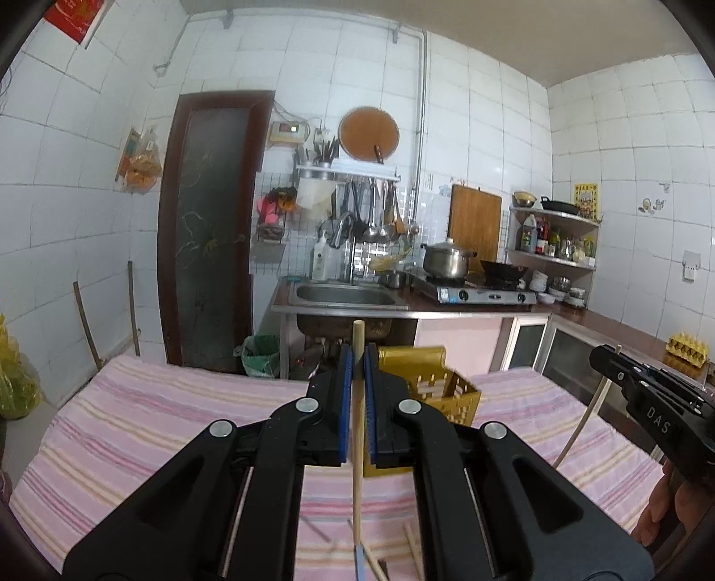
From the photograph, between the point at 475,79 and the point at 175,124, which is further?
the point at 475,79

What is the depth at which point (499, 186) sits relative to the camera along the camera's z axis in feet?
5.762

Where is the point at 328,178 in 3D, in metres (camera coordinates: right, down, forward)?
(-0.160, -0.592, 1.450)

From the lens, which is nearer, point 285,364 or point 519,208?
point 285,364

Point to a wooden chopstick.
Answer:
(356, 465)

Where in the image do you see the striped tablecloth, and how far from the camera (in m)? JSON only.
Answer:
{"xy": [148, 416], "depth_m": 0.315}

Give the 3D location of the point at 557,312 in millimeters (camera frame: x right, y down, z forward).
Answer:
(1225, 171, 1368)

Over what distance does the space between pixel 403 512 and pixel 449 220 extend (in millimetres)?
1713

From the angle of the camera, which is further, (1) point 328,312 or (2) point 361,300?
(2) point 361,300

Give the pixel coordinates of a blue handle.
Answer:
(359, 561)

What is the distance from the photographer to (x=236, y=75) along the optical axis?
124.5 cm

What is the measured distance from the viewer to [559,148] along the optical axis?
1711mm

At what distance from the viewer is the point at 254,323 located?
5.300 feet

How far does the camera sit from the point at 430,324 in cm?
120.8

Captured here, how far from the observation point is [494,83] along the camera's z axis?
5.188 ft

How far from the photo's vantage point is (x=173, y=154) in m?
1.293

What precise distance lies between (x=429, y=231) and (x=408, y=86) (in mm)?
1018

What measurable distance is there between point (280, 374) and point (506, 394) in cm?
106.7

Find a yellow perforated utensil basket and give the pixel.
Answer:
(440, 393)

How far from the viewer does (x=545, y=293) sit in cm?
180.6

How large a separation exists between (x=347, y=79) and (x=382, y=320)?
147.7 cm
